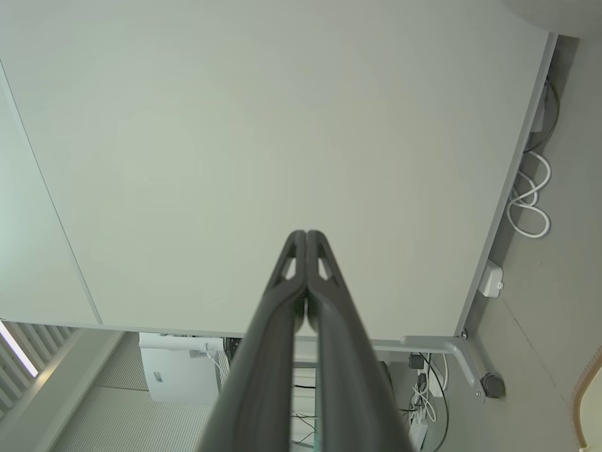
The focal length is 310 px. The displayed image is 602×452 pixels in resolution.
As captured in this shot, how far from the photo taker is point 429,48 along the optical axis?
23.06 inches

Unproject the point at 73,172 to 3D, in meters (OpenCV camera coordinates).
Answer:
(-0.560, -0.132, 0.757)

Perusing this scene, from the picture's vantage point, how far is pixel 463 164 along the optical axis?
0.693m

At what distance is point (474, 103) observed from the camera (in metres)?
0.629

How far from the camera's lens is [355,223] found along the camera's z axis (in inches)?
30.97

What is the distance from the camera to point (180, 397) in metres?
1.338

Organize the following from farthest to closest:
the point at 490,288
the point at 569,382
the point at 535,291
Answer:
the point at 490,288, the point at 535,291, the point at 569,382

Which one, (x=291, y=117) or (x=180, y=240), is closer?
(x=291, y=117)

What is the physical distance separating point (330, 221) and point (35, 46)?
0.741m

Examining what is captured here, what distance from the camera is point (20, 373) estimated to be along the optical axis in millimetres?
2232

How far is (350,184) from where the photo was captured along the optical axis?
73.6 centimetres

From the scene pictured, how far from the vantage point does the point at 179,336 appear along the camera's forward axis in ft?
3.770

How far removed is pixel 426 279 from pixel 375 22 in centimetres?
64.8

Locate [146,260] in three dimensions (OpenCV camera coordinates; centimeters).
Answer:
(-44.1, 9.9, 88.4)

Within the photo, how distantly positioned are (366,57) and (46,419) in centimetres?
298.3

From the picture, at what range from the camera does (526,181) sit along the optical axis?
735 millimetres

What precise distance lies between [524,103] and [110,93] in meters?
0.884

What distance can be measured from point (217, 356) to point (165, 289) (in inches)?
16.52

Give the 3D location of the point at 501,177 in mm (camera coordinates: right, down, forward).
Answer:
(472, -114, 702)

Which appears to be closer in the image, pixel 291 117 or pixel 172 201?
pixel 291 117

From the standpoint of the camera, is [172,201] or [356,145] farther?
[172,201]

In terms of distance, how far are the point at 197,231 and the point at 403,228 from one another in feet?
1.774

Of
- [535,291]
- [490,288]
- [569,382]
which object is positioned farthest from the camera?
[490,288]
